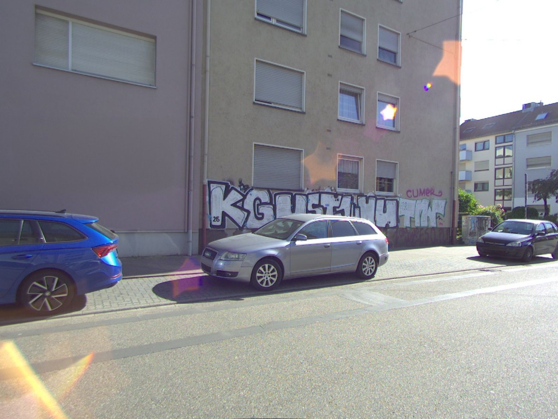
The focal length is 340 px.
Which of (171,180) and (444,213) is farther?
(444,213)

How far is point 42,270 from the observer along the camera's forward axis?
195 inches

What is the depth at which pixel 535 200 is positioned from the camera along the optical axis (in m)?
43.0

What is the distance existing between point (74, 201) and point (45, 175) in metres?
0.94

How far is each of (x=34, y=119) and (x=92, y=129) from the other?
1.33 m

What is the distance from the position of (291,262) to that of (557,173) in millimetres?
38649

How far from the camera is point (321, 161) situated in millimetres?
13161

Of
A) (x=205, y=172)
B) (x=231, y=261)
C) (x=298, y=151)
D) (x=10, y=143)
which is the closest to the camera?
(x=231, y=261)

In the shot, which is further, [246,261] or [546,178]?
[546,178]

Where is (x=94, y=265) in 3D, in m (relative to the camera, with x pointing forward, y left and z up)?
(5.35, 2.91, -0.86)

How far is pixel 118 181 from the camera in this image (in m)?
9.57

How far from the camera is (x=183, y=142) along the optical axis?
10.3 meters

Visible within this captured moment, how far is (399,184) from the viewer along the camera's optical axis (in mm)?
15464

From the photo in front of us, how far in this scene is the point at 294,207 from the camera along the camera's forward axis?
12554 mm

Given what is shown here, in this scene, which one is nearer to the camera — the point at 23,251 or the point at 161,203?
the point at 23,251

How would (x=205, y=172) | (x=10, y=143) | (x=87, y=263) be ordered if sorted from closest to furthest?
(x=87, y=263)
(x=10, y=143)
(x=205, y=172)

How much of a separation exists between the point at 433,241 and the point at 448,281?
965cm

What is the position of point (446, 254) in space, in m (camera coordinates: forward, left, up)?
(12.76, -6.14, -1.57)

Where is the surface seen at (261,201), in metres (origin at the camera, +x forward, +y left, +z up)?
(11.76, 0.60, 0.27)

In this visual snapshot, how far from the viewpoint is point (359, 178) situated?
46.9 ft

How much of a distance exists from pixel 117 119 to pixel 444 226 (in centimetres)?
1528

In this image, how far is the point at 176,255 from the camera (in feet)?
32.3

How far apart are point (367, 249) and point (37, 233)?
6638mm
